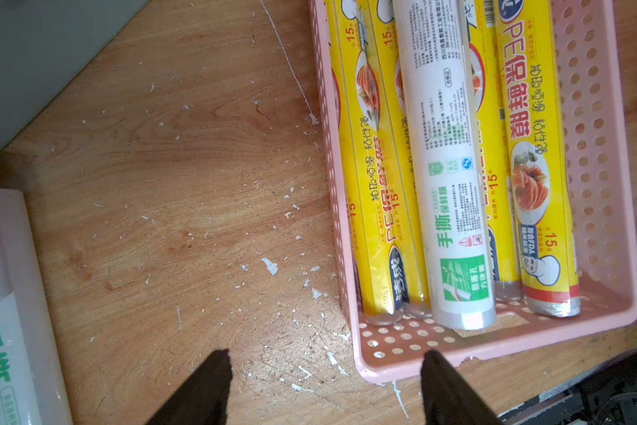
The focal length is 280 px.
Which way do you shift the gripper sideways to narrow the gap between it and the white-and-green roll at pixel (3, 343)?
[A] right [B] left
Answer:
B
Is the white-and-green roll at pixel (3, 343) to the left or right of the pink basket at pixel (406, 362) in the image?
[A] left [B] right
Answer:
A
